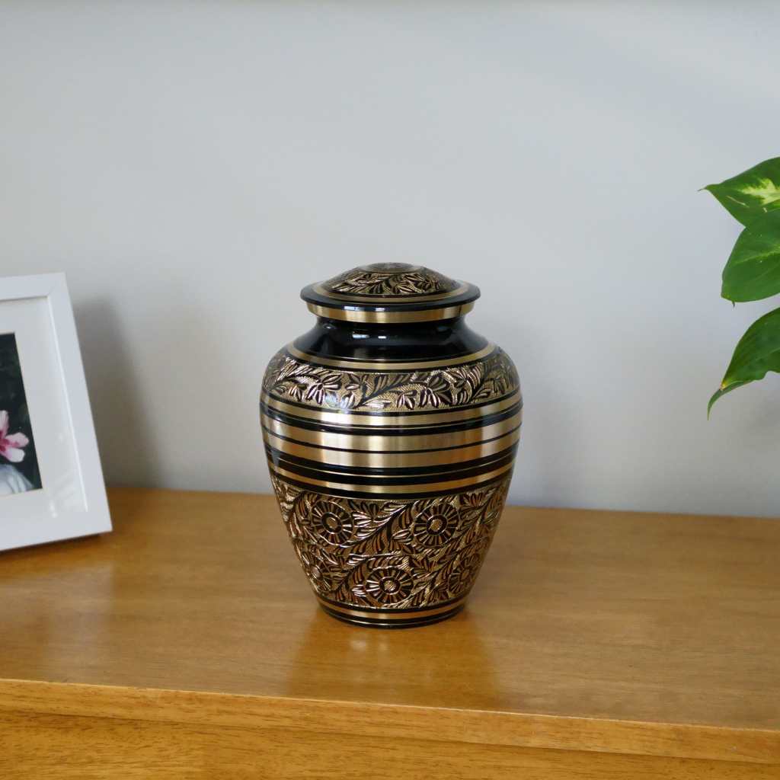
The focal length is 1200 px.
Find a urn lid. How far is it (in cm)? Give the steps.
Location: (391, 294)
Edges: (300, 294), (478, 294)
Span in pixels = 478 - 300 = 178 px
Actual span ≈ 12.4 cm
Depth = focal length · actual span / span in pixels = 1200 · 12.4 / 178 = 83.6 cm
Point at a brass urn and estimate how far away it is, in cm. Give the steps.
Location: (391, 444)
Edges: (388, 263), (391, 624)
Span in pixels = √((391 - 388)² + (624 - 263)²) = 361 px
Actual span ≈ 25.0 cm
Depth = focal length · actual span / span in pixels = 1200 · 25.0 / 361 = 83.1 cm
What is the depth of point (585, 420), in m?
1.090
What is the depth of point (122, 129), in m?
1.074
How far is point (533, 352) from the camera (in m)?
1.078
